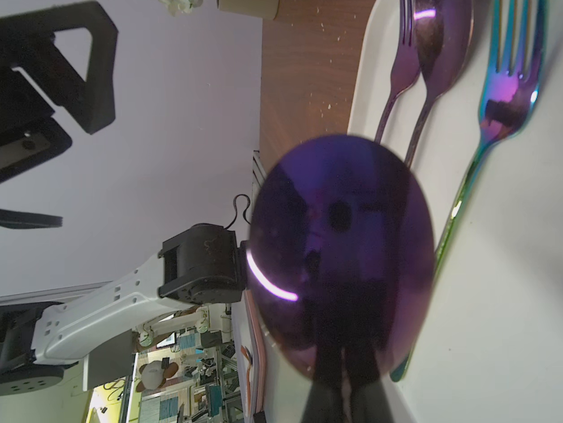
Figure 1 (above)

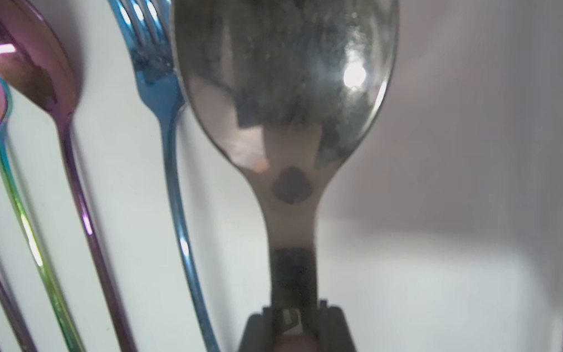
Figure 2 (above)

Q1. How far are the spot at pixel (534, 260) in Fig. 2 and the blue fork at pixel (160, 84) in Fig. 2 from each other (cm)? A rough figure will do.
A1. ~12 centimetres

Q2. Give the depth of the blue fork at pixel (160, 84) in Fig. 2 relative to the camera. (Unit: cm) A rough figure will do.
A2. ~11 centimetres

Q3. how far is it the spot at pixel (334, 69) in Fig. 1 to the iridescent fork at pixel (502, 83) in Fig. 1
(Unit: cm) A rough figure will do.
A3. ~17 centimetres

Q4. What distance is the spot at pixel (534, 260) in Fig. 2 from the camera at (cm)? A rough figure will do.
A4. ~11 centimetres

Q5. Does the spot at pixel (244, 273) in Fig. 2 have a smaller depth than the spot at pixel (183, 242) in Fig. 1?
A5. yep

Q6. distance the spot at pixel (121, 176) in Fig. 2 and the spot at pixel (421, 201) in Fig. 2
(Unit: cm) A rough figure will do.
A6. ~11 centimetres

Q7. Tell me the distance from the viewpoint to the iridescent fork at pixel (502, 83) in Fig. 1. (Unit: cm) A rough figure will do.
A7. ~10 centimetres

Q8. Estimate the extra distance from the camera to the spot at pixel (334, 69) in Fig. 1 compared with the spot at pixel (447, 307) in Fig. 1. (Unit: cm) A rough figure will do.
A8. ~11 centimetres

